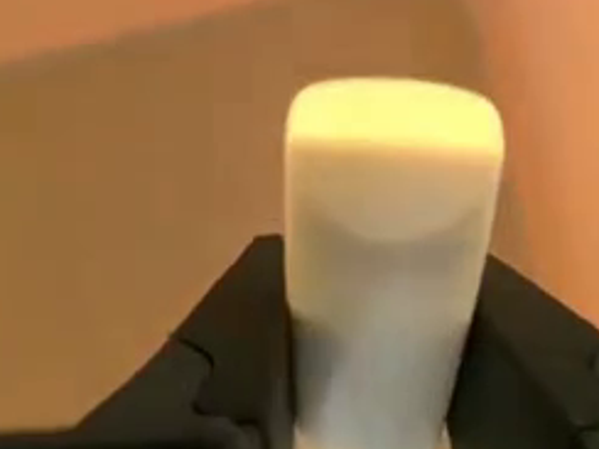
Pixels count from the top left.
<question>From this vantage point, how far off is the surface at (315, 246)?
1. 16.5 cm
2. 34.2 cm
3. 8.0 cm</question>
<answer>3</answer>
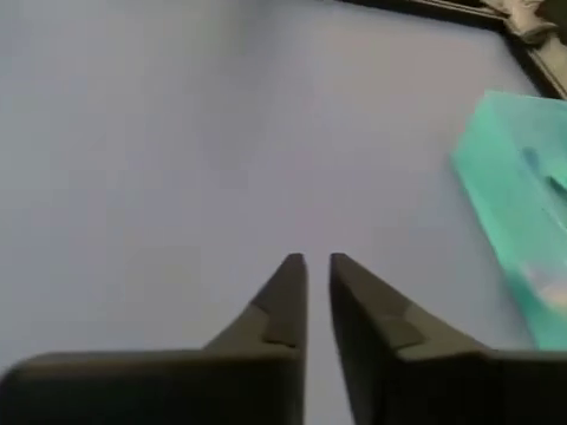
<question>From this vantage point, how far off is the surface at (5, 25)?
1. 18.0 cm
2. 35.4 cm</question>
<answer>2</answer>
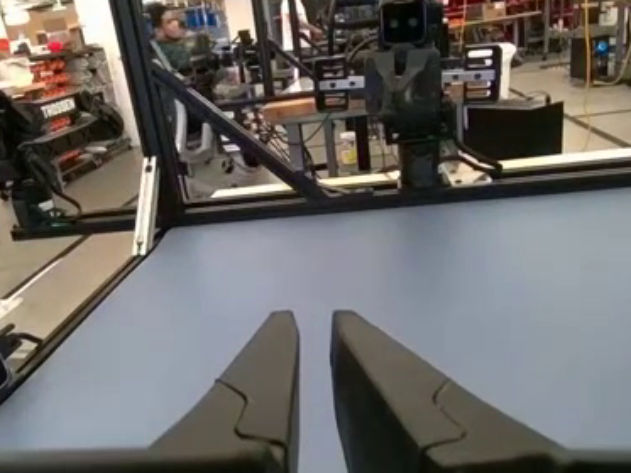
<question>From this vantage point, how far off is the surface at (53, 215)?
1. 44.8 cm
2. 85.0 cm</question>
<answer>2</answer>
